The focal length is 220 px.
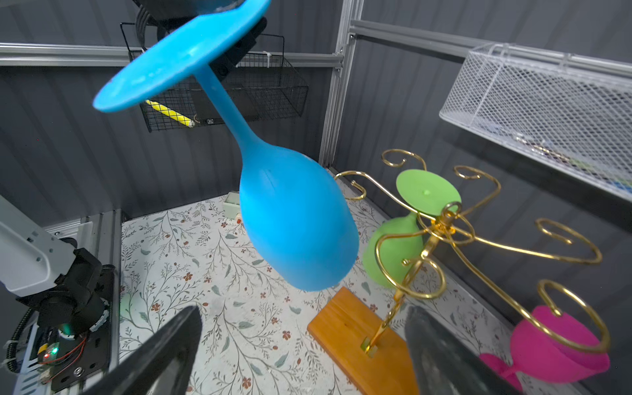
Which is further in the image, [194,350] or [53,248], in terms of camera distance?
[53,248]

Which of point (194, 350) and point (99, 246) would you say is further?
point (99, 246)

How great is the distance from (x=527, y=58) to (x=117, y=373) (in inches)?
23.92

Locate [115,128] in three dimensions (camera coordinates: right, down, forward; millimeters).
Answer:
(-460, -146, 540)

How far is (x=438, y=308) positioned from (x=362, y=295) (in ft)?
0.583

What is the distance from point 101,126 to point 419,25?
79.8cm

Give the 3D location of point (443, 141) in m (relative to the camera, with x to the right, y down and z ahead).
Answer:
(0.350, -0.121, 0.557)

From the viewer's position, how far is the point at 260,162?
131 mm

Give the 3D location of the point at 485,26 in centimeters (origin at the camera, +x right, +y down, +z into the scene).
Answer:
(35.9, -30.9, 43.9)

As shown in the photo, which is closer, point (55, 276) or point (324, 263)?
point (324, 263)

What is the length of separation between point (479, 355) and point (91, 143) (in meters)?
0.960

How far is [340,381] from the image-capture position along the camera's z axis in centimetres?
39.1

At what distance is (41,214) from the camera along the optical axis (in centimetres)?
55.3

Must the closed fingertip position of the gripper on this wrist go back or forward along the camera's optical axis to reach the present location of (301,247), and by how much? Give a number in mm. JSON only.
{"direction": "forward", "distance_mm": 48}

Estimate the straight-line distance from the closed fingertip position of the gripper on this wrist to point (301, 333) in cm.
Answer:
40.8

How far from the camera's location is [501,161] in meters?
0.467

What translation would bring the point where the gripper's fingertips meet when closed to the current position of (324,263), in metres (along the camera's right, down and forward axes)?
(0.015, -0.005, 0.060)

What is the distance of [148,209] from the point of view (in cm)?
69.3

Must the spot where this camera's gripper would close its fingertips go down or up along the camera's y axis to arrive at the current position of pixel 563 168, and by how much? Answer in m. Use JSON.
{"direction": "up", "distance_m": 0.082}

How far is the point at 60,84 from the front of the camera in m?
0.453

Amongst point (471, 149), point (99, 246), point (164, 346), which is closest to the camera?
point (164, 346)

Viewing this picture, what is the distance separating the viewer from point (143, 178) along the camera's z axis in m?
0.634

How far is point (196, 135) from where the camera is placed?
2.121ft

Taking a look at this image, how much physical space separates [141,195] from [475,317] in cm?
92.1

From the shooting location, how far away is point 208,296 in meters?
0.480

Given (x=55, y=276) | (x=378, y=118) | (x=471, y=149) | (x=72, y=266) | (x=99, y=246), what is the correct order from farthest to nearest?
(x=378, y=118)
(x=99, y=246)
(x=471, y=149)
(x=72, y=266)
(x=55, y=276)
